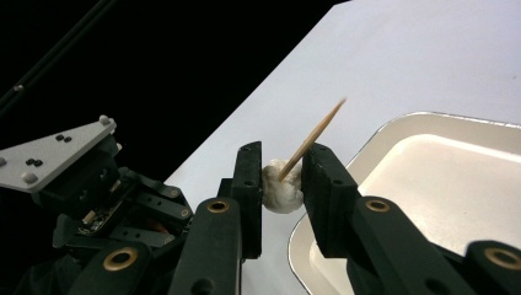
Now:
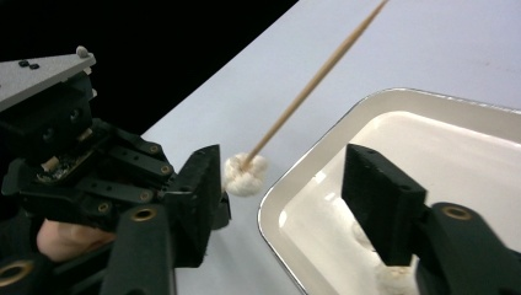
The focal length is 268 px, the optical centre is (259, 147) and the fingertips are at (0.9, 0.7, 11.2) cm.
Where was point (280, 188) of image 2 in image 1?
[308, 222]
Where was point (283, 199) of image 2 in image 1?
[311, 232]
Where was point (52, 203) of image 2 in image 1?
[92, 252]
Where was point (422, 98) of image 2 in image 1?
[445, 121]
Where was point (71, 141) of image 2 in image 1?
[104, 194]
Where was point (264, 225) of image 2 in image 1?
[294, 259]
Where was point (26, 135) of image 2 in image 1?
[66, 201]
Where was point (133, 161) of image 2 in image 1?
[157, 207]
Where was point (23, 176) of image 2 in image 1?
[68, 229]
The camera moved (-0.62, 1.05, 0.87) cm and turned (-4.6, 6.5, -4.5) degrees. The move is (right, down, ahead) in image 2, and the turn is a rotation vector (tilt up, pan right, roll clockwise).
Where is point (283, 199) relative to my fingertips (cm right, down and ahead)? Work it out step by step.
In image 1: (311, 232)
Lens distortion: small
With the camera's turn undone = (311, 232) rotated by (4.6, -6.5, 4.5) degrees = (274, 210)
Parallax in y = 210 - 199 = 11 px
Pixels from centre = 210 - 147 = 63 px
Depth = (focal length * move down - pixels from centre * move ahead) / parallax = (268 * 1.05 - 63 * 0.87) / 11 = (281.4 - 54.81) / 11 = 226.59 / 11 = 20.6 cm
Right of the camera = (x - centre x) * depth / focal length = (283 - 259) * 20.6 / 268 = 1.8 cm
Down from the camera = (y - centre y) * depth / focal length = (199 - 147) * 20.6 / 268 = 4.0 cm
Offset = (right, down, depth) - fingertips = (1.8, 4.0, 20.6) - (0.9, 0.7, 11.2) = (0.9, 3.3, 9.4) cm
Would closing now pinch that exact spot? no
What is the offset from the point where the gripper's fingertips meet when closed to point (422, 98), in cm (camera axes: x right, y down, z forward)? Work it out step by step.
In image 1: (445, 121)
Lens distortion: small
With the camera's turn undone = (445, 121) rotated by (4.6, -6.5, 4.5) degrees = (407, 114)
Parallax in y = 114 - 98 = 16 px
Pixels from centre = 114 - 147 = -33 px
Depth = (focal length * move down - pixels from centre * move ahead) / parallax = (268 * 1.05 - (-33) * 0.87) / 16 = (281.4 - (-28.71)) / 16 = 310.11 / 16 = 19.4 cm
Right of the camera = (x - centre x) * depth / focal length = (422 - 259) * 19.4 / 268 = 11.8 cm
Down from the camera = (y - centre y) * depth / focal length = (98 - 147) * 19.4 / 268 = -3.5 cm
Offset = (right, down, depth) - fingertips = (11.8, -3.5, 19.4) - (0.9, 0.7, 11.2) = (10.9, -4.2, 8.2) cm
Would closing now pinch that exact spot? no
